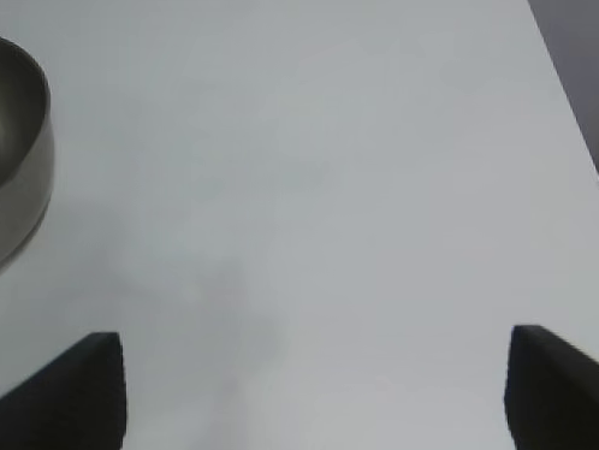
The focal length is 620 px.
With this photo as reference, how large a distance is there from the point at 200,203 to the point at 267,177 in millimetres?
55

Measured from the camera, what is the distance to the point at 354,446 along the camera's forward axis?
33.7 cm

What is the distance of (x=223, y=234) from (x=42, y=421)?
345 millimetres

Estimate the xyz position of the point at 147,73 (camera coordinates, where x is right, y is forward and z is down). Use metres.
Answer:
(-0.133, 0.543, -0.133)

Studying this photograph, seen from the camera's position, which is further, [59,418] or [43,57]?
[43,57]

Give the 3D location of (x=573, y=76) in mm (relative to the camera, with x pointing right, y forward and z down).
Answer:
(361, 817, -196)

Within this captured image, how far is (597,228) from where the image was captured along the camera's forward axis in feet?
1.425

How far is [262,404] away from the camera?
13.91 inches

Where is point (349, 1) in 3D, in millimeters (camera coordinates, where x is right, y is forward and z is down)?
(49, 607, -220)

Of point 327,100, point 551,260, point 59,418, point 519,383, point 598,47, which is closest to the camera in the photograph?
point 59,418

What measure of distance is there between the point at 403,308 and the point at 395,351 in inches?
1.24

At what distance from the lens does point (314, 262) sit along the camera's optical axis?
16.41 inches

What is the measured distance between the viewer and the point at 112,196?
456 mm

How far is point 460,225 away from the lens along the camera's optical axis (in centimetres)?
43.6

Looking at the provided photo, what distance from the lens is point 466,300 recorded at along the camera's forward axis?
0.398 metres

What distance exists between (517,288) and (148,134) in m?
0.302

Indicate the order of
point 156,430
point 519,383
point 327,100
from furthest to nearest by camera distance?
point 327,100 → point 156,430 → point 519,383

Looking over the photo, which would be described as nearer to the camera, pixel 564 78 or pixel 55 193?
pixel 55 193

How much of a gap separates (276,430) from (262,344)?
5.4cm

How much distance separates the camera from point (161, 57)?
55.6 centimetres

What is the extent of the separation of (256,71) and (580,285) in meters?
0.313

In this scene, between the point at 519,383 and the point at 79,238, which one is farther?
the point at 79,238

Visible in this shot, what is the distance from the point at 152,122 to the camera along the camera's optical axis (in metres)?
0.505
